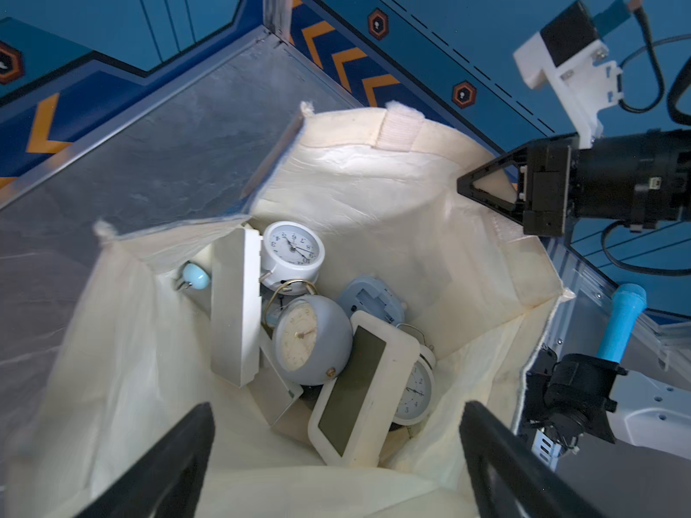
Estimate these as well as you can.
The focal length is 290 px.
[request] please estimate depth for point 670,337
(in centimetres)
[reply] About 60.3 centimetres
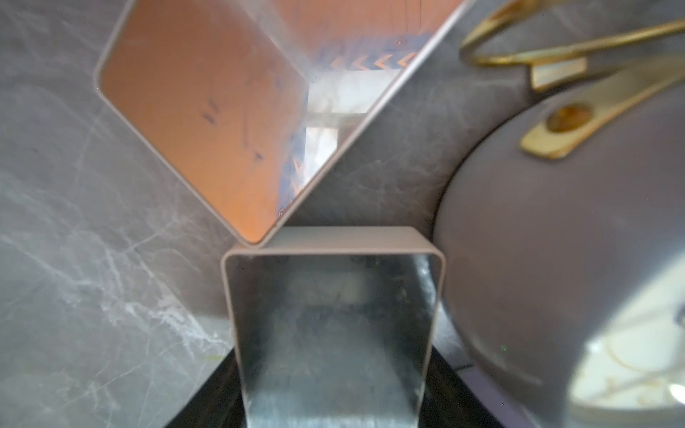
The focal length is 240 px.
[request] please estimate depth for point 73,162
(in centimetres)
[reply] About 8.5 centimetres
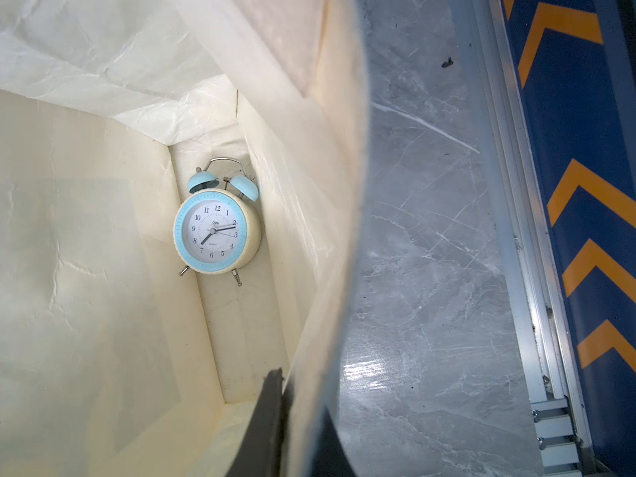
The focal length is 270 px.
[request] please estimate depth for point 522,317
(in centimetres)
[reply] About 34.6 centimetres
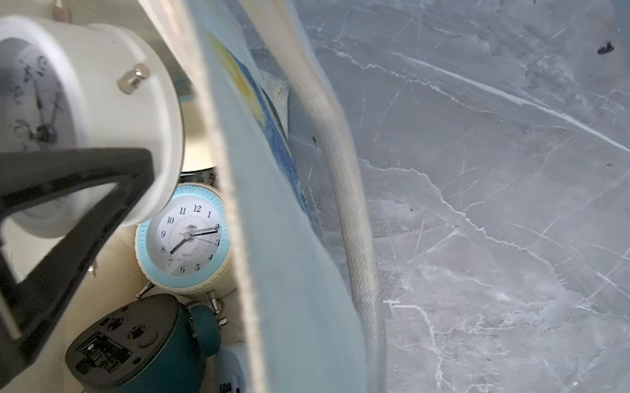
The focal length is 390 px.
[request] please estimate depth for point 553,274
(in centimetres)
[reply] About 31.3 centimetres
